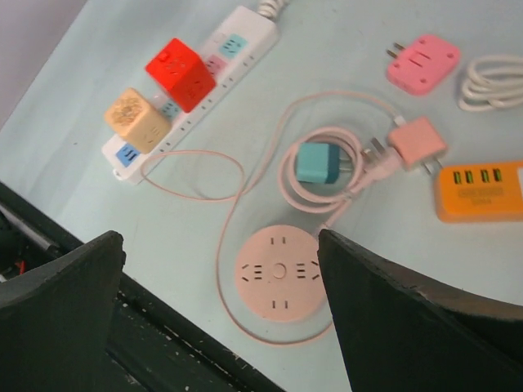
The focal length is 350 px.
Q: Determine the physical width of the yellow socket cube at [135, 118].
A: Approximately 74 mm.
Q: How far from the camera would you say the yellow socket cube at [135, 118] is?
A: Approximately 431 mm.
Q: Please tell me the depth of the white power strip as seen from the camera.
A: Approximately 483 mm.
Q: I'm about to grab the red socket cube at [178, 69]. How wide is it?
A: Approximately 78 mm.
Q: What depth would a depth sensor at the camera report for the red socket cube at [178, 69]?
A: Approximately 431 mm.
